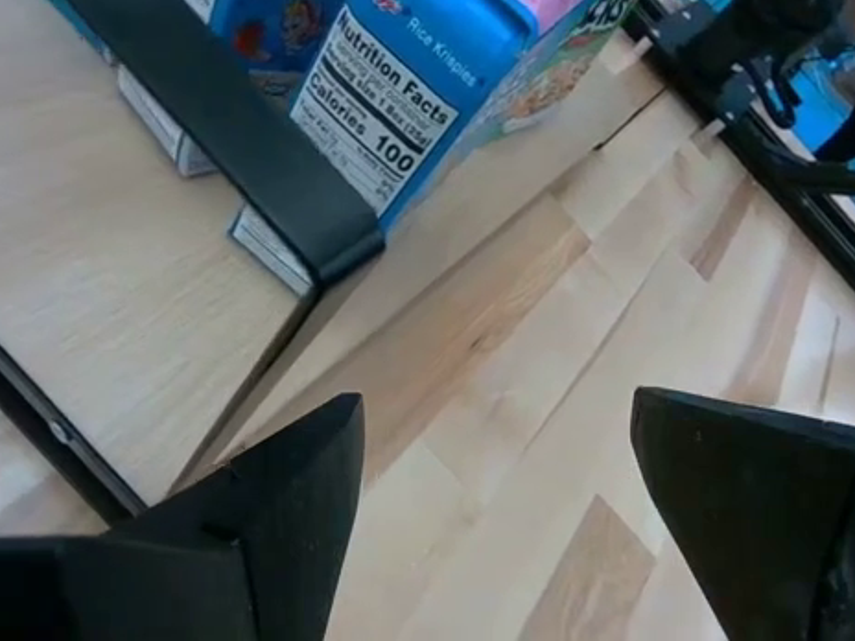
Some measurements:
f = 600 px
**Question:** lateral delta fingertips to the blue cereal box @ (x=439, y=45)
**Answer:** left by 1 centimeter

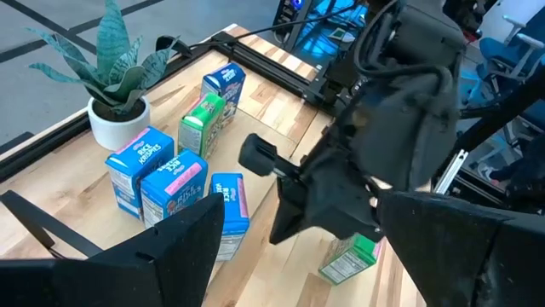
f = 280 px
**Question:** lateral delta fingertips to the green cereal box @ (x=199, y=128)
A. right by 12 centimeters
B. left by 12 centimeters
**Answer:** B

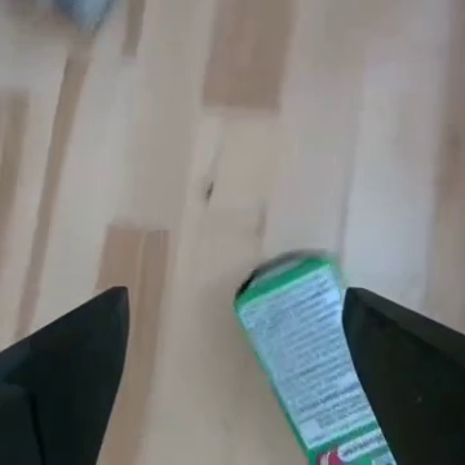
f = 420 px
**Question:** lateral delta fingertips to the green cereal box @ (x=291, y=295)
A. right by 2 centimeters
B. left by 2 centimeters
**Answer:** A

